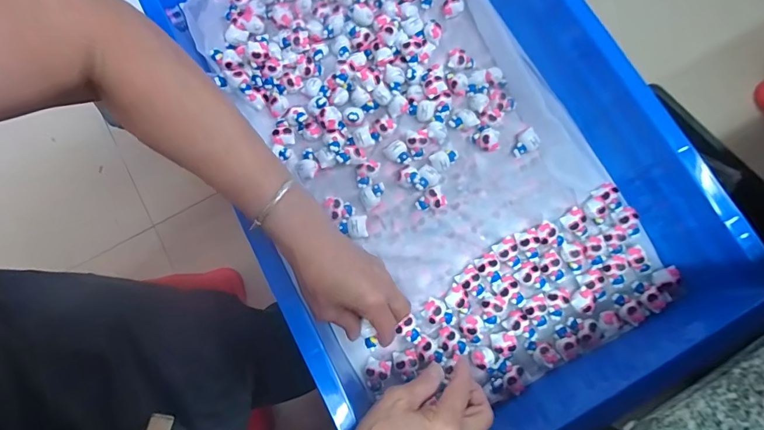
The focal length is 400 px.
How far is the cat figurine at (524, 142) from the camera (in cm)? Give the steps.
Edges: (512, 152), (538, 136)
True size ~ 3.7 cm
Size in pixels = sqrt((538 - 512)**2 + (152 - 136)**2) = 31 px
Distance from the camera = focal length * true size / size in pixels = 400 * 3.7 / 31 = 47.7 cm
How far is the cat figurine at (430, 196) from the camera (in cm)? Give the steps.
Edges: (415, 202), (446, 202)
True size ~ 3.7 cm
Size in pixels = 446 - 415 = 31 px
Distance from the camera = focal length * true size / size in pixels = 400 * 3.7 / 31 = 47.7 cm
